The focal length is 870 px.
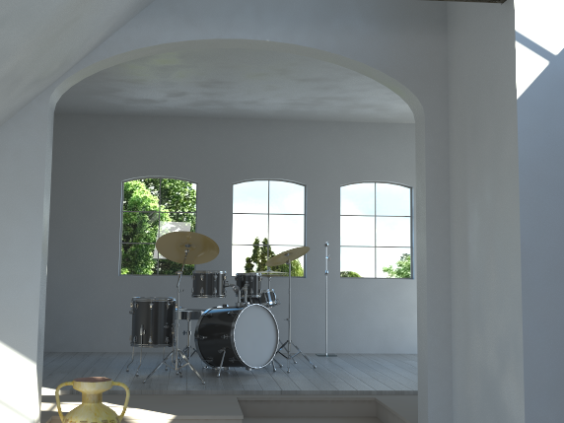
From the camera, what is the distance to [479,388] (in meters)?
5.42

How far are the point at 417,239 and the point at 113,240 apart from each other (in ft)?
18.2

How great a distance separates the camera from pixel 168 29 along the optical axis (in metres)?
5.92

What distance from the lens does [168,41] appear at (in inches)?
233

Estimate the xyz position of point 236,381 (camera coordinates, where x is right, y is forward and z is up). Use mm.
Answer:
(-427, 8208, -1567)

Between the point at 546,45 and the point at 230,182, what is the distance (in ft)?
21.6

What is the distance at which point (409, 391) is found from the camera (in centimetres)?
775

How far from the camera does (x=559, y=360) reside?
4.75 metres

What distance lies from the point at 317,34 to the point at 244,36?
509 mm

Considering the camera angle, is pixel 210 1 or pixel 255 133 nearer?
pixel 210 1

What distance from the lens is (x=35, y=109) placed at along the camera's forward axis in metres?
5.79

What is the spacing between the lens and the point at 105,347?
425 inches

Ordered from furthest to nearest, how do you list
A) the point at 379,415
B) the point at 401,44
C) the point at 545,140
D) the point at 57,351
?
the point at 57,351
the point at 379,415
the point at 401,44
the point at 545,140

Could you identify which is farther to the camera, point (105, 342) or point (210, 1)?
point (105, 342)

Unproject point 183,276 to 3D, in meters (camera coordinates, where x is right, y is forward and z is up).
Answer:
(-1.23, 11.03, -0.81)

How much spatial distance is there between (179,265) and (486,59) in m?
6.47

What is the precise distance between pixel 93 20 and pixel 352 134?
634 centimetres

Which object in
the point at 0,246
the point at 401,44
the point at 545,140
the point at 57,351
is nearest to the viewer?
the point at 545,140

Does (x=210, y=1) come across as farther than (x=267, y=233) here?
No

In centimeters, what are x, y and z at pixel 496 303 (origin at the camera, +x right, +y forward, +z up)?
(124, 514, -53)

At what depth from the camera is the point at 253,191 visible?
36.8 ft

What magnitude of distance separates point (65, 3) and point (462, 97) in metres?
2.64

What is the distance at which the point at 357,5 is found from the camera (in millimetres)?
6070
